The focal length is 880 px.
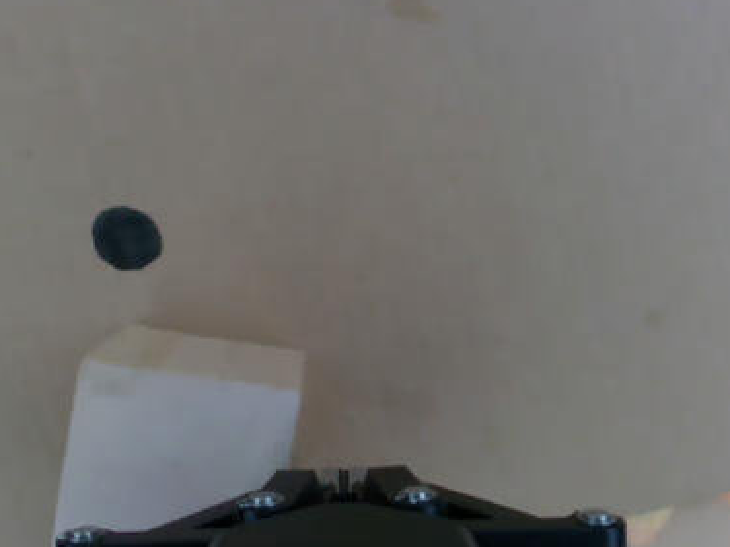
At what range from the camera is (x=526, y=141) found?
0.30 metres

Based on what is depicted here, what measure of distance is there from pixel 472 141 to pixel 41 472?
0.609 feet

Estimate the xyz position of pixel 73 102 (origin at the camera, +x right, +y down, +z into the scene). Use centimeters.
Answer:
(-9.7, -5.7, 28.9)

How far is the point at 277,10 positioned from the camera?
11.42 inches

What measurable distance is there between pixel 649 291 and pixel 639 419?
45 mm

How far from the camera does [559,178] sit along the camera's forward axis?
0.30m

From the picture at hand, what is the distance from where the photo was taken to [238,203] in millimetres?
296

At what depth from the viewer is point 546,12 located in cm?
29.5

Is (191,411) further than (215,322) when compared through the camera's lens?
No

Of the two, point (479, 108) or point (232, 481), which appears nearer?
point (232, 481)

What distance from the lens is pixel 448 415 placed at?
30.8 cm

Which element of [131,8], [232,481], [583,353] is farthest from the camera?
[583,353]

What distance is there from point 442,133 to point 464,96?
14 millimetres

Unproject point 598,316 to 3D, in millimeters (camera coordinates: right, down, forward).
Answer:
(81, 15, 307)

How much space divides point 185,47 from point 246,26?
0.070 ft

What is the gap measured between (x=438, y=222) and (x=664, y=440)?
11.1 centimetres

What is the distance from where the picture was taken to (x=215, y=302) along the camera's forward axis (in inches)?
11.77

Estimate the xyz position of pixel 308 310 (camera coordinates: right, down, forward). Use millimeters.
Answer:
(-19, 13, 301)

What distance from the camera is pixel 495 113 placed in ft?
0.98

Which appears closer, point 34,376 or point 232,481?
point 232,481

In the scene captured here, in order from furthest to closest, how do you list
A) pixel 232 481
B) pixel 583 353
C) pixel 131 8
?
pixel 583 353
pixel 131 8
pixel 232 481

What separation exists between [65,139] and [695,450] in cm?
24.3

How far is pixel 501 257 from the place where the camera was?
0.993 feet
